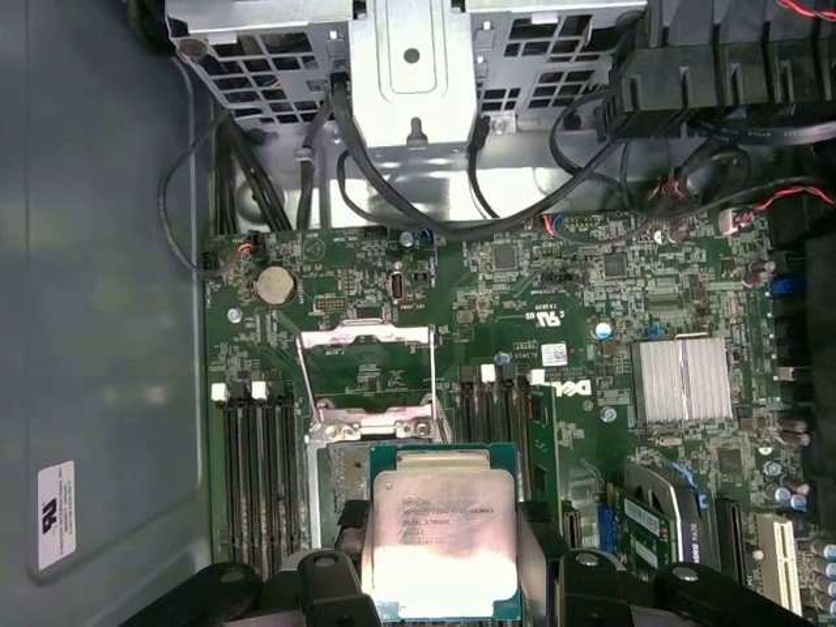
- If the robot turned its wrist camera as little as possible so that the coin battery at 273,284 just slipped out of view, would it turn left or right?
= right
- Looking from the camera, where would a wedge on the coin battery at 273,284 stop it from drifting sideways into the cpu at 444,534, right or left?
= right
- Suppose a gap were cut just big enough for the finned silver heat sink at 682,380 to drop through. Could the coin battery at 273,284 be dropped through it?
= yes
- Dragging both straight at the camera, does the coin battery at 273,284 reach it after the cpu at 444,534?
= yes
- Which would you need a bigger bag to carry, the finned silver heat sink at 682,380 or the coin battery at 273,284?
= the finned silver heat sink
